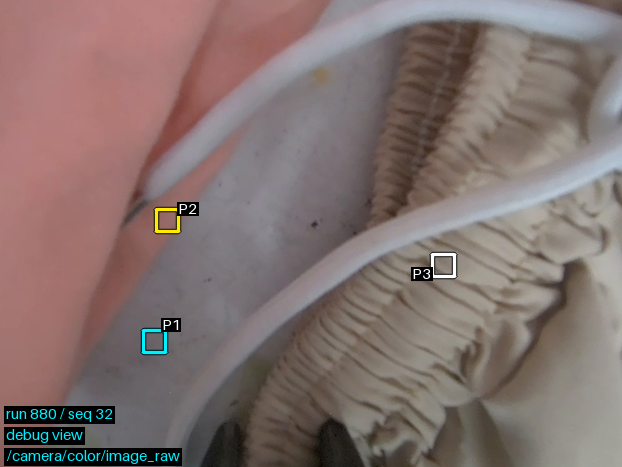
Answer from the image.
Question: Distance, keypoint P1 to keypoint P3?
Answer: About 6.0 centimeters

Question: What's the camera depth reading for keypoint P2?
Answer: About 7.5 centimeters

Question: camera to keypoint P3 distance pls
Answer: About 8.5 centimeters

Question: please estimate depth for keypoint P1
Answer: About 8.5 centimeters

